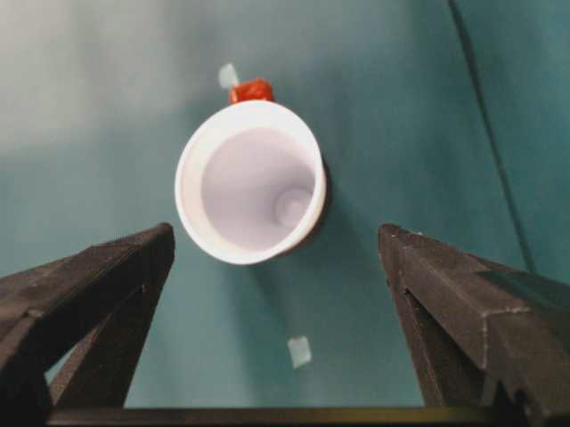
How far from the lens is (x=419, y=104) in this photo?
36.3cm

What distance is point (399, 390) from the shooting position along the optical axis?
35.2 centimetres

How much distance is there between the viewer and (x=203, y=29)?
1.229 ft

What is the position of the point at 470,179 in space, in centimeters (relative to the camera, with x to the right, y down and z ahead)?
(11.2, -3.9, 35.8)

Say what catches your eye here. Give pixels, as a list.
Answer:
- paper cup (249, 182)

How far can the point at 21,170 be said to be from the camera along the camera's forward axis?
0.376 m

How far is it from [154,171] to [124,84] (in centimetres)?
6.4

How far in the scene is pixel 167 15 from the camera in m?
0.377

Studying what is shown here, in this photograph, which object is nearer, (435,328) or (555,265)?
(435,328)

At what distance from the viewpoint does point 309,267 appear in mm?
360

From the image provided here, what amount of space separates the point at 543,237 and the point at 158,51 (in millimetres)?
282

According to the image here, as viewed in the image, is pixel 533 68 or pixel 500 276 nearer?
pixel 500 276

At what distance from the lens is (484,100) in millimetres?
360

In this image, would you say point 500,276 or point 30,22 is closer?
point 500,276

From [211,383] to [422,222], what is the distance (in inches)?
6.72

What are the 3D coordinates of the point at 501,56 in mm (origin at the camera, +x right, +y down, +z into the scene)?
(134, -120, 362)

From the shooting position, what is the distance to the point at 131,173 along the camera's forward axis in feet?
1.217

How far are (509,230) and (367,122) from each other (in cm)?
11.5
